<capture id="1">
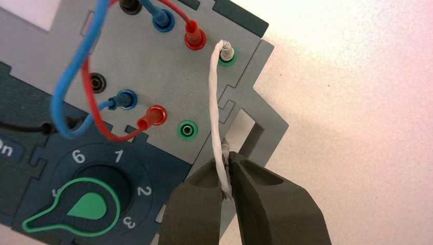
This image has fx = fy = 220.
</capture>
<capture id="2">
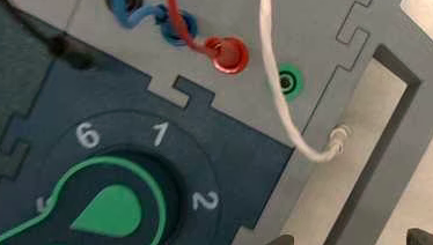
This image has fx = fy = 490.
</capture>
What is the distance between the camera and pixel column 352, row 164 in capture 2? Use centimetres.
27.4 centimeters
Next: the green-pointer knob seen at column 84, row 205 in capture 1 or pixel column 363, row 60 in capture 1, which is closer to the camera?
the green-pointer knob seen at column 84, row 205 in capture 1
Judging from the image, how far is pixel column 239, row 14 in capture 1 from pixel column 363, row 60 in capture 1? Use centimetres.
16.7 centimeters
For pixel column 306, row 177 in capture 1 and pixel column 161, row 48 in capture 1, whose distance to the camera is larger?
pixel column 306, row 177 in capture 1
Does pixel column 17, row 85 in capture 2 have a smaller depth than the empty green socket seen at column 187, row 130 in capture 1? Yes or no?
no
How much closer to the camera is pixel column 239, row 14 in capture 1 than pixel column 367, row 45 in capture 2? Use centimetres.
4.4 centimeters
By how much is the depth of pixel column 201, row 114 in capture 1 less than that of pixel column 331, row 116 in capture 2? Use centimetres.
3.8 centimeters
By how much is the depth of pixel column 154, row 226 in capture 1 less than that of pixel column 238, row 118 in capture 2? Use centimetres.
3.0 centimeters
